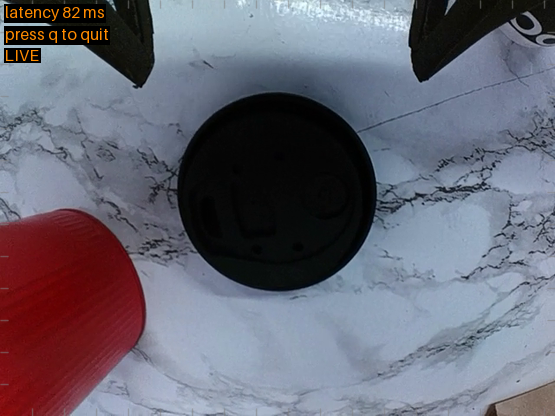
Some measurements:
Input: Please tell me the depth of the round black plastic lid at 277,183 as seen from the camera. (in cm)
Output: 11.5 cm
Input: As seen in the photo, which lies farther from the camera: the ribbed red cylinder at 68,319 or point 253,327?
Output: Point 253,327
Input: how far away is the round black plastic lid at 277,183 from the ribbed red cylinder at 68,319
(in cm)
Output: 10.6 cm
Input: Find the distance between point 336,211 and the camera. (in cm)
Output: 11.8 cm
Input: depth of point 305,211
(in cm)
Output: 11.7 cm
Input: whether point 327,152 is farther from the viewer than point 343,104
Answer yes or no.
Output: No
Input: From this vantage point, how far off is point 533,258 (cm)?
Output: 13.9 cm
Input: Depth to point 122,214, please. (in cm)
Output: 15.1 cm
